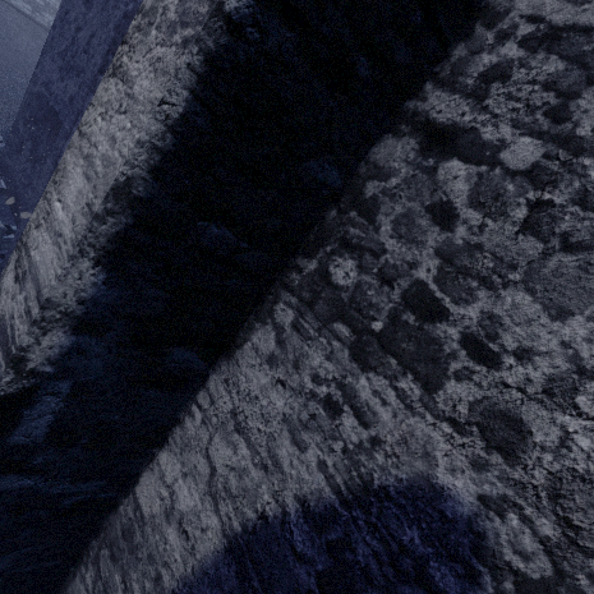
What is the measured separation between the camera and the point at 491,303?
5.16 ft

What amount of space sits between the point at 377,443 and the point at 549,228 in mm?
1021

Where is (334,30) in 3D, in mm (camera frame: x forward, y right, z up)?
(1649, 129, 993)

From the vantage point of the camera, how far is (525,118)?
5.54 ft

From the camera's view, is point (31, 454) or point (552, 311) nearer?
point (552, 311)

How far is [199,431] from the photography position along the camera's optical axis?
2346 millimetres

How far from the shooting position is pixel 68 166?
1814mm

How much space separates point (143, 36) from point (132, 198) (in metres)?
0.66

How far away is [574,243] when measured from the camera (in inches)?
57.9

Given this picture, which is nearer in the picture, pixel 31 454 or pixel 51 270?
pixel 51 270

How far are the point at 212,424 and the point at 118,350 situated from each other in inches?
28.1

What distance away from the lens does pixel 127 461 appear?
2488mm

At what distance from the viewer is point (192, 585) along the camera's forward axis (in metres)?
2.08

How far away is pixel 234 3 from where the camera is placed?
1.40 m

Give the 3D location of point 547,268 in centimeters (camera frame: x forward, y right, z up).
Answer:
(150, 86, 9)

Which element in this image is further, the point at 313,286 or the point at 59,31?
the point at 59,31

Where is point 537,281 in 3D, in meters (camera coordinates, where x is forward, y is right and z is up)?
(1.50, 0.83, 0.04)

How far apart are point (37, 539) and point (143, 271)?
6.86 feet

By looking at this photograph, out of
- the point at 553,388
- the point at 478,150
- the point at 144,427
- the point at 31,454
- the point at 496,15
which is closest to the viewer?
the point at 553,388

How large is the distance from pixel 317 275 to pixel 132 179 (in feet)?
3.21

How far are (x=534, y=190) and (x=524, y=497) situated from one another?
1.07 metres

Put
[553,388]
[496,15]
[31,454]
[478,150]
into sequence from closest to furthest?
[553,388], [478,150], [496,15], [31,454]

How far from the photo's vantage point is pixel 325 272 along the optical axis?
81.9 inches
